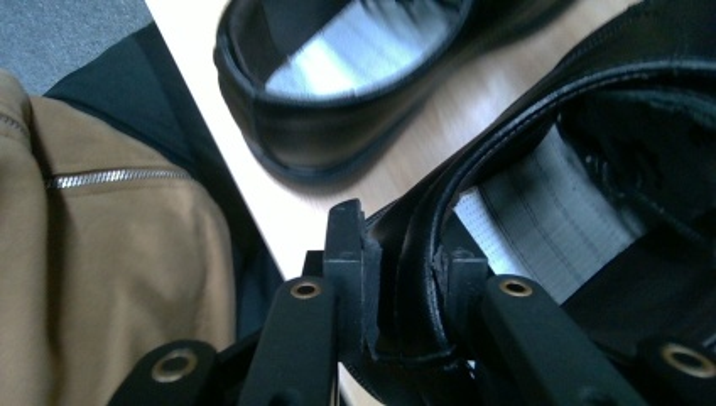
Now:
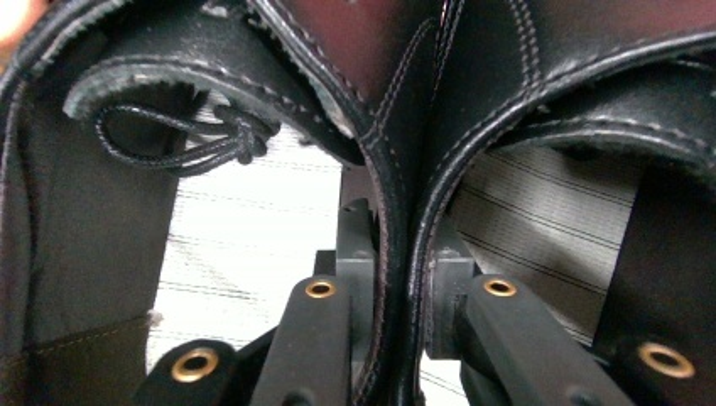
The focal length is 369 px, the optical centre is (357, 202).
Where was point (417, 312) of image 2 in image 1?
moved
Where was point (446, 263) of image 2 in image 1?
moved
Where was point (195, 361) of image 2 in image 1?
on the gripper
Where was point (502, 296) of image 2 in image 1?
on the gripper
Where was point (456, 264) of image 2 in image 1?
moved
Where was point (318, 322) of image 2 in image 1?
on the gripper
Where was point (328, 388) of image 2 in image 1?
on the gripper
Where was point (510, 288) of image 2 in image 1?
on the gripper
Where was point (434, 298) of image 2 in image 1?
moved
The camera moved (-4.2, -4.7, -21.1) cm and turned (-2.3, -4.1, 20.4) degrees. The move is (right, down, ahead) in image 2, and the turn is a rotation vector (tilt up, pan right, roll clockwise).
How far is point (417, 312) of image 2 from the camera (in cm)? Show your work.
Match in image 1: it moved, so can't triangulate
Depth ~ 7.7 cm
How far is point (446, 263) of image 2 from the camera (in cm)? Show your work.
Match in image 1: it moved, so can't triangulate
Depth ~ 7.4 cm
